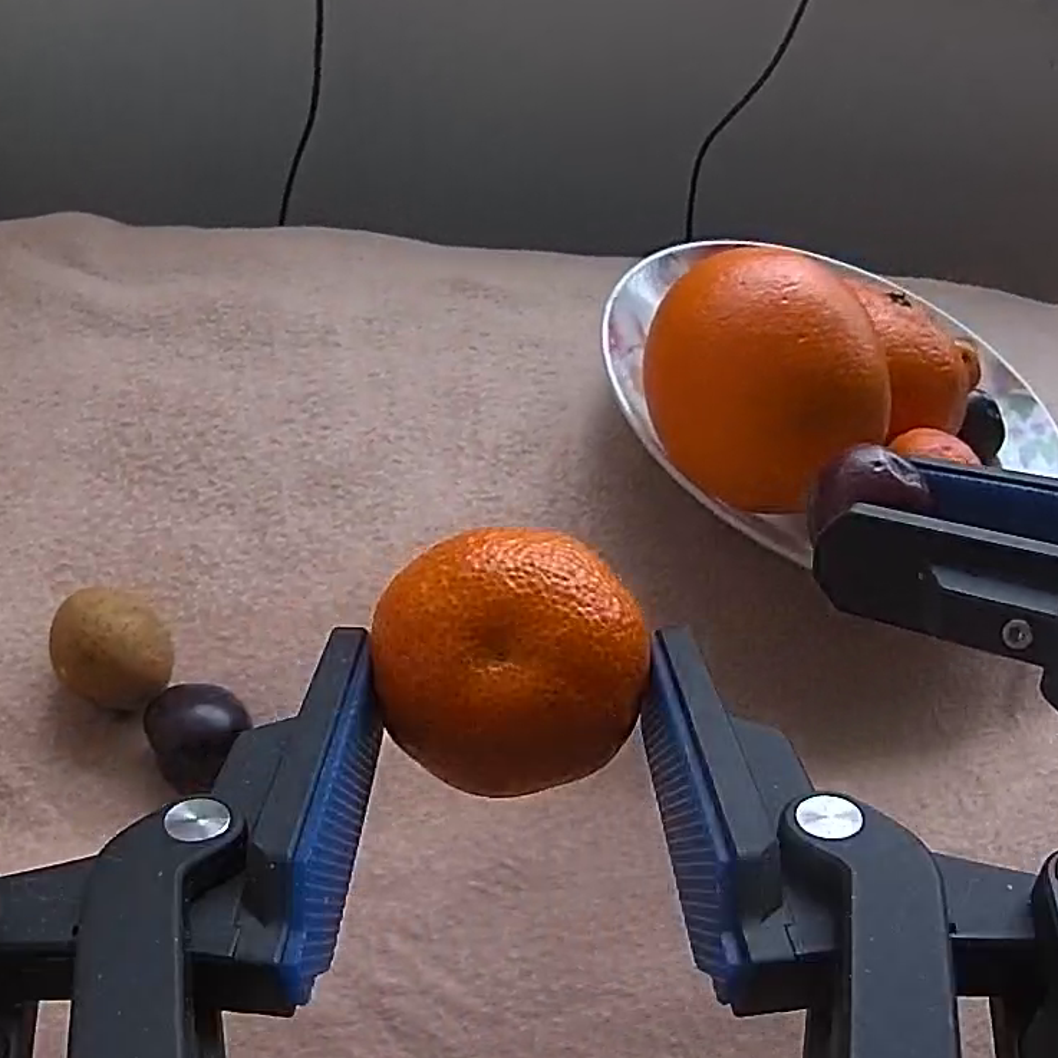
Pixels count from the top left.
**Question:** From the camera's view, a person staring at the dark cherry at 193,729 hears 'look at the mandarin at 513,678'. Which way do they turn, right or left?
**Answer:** right

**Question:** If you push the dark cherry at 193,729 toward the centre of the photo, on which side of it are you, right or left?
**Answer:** left

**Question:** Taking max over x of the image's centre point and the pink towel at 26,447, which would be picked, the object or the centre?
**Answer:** the centre

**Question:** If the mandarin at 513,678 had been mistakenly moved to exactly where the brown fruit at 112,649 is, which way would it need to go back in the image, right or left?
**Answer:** right

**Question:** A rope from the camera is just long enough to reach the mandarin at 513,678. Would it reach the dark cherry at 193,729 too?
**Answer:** no

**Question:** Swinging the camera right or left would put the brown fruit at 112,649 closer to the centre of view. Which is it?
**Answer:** left

